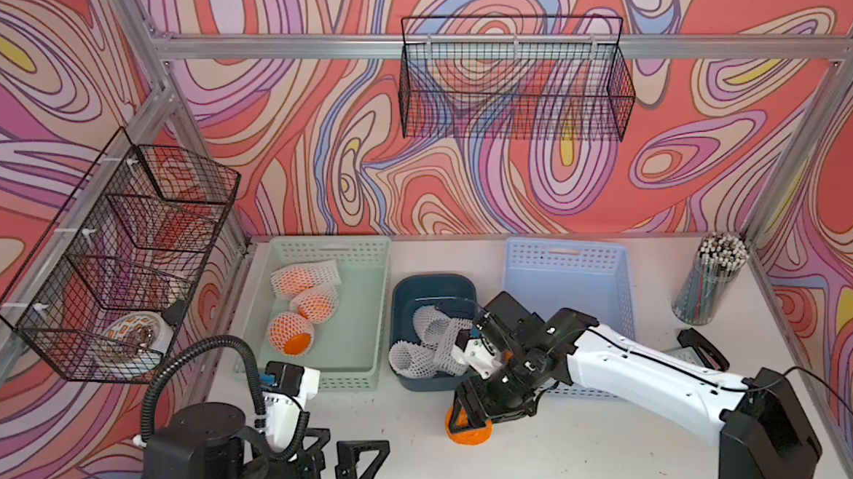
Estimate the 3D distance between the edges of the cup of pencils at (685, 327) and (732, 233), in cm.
20.9
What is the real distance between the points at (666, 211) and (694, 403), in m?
0.803
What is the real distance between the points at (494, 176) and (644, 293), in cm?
40.7
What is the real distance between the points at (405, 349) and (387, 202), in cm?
41.8
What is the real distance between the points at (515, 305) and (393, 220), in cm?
61.5
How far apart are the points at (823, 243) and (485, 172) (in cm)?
66.9
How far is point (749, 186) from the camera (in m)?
1.171
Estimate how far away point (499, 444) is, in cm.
91.5
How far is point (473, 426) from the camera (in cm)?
72.7
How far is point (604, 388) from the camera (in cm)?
58.7
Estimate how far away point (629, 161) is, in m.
1.122
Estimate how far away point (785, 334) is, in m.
1.124
